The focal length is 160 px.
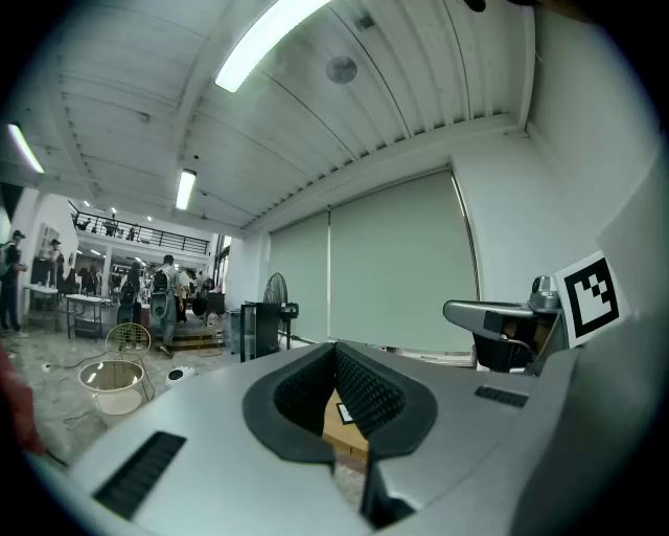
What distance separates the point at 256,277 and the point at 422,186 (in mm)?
3656

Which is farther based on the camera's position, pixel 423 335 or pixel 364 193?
pixel 364 193

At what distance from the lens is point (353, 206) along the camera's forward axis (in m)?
2.32

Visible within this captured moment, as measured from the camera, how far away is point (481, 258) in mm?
1112

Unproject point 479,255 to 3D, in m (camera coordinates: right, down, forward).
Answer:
(1.330, -0.062, 1.156)

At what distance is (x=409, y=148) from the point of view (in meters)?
1.55

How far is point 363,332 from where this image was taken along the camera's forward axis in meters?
1.93

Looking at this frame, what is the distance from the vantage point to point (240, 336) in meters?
1.97

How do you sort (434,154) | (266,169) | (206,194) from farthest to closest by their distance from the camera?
(206,194) > (266,169) > (434,154)

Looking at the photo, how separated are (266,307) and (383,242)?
2089 millimetres

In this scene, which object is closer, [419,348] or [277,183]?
[419,348]

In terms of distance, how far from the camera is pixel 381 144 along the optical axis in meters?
1.74

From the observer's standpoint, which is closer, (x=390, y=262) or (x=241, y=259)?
(x=390, y=262)

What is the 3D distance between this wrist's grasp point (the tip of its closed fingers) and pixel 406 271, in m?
1.82

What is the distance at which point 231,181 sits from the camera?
2246 millimetres

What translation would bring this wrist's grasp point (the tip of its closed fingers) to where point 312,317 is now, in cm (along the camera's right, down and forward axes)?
(-37.0, 84.7, 238.9)

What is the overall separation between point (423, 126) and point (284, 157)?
183.2 cm

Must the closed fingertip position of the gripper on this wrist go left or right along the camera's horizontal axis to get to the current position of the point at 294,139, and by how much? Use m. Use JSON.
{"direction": "left", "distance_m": 0.501}

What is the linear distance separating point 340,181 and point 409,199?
98.8 cm

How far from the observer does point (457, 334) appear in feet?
4.25

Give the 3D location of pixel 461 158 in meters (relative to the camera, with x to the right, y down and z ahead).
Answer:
(1.402, -1.147, 1.277)

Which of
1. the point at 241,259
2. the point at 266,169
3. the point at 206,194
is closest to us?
the point at 266,169

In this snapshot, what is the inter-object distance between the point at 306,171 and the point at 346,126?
0.94 meters

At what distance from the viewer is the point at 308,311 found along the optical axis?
8.384ft

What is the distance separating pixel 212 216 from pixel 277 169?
2399mm

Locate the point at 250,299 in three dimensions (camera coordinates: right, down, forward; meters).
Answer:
(-2.045, 0.910, 3.560)

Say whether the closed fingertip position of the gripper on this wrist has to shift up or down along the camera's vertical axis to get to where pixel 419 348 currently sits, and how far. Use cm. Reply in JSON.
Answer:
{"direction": "down", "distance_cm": 88.4}
